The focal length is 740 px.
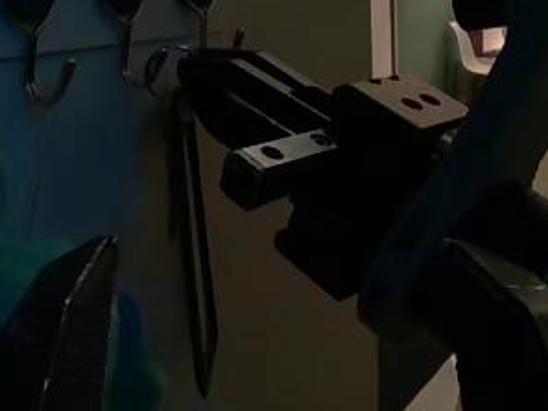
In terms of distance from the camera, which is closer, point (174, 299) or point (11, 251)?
point (11, 251)

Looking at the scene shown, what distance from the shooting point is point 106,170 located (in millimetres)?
249

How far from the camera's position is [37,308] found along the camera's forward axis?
3.33 inches

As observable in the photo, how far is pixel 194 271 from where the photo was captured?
0.943 ft

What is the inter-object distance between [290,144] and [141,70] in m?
0.084

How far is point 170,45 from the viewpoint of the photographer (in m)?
0.277

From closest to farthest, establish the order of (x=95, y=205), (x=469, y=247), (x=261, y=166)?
1. (x=469, y=247)
2. (x=261, y=166)
3. (x=95, y=205)

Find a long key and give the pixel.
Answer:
[194, 268]

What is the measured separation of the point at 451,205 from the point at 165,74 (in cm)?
13.2

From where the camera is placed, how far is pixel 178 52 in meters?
0.280

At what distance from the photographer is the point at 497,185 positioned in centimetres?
18.3

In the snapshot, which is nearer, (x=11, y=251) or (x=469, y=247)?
(x=469, y=247)

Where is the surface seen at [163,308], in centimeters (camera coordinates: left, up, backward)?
(4.2, -3.9, -27.8)

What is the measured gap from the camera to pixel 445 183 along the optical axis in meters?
0.182

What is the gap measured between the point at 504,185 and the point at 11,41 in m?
0.143

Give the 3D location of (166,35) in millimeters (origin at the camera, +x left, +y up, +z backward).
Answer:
(40, 64, -275)

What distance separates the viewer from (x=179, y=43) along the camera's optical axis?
28.2cm

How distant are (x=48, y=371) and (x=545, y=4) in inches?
5.19
